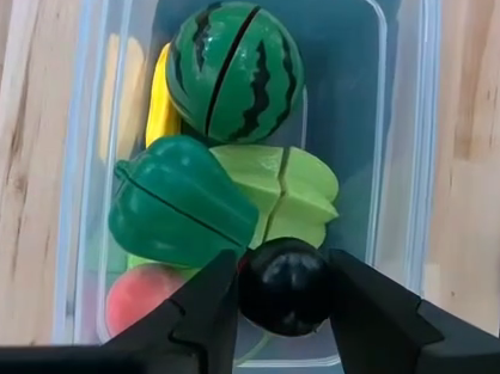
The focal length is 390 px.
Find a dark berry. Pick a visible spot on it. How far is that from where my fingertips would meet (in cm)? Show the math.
Where the fingertips would meet: at (290, 270), depth ≈ 11.0 cm
Dark berry: at (285, 287), depth ≈ 9.5 cm
Ahead = object depth − fingertip depth = 9.5 − 11.0 = -1.5 cm
Right of the fingertips ≈ -0.2 cm
Down from the fingertips ≈ 0.2 cm
Total distance = √(ahead² + right² + down²) = √((-1.5)² + (-0.2)² + 0.2²) = 1.5 cm
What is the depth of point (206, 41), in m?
0.15
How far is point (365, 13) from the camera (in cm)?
16.4
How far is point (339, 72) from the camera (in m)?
0.20
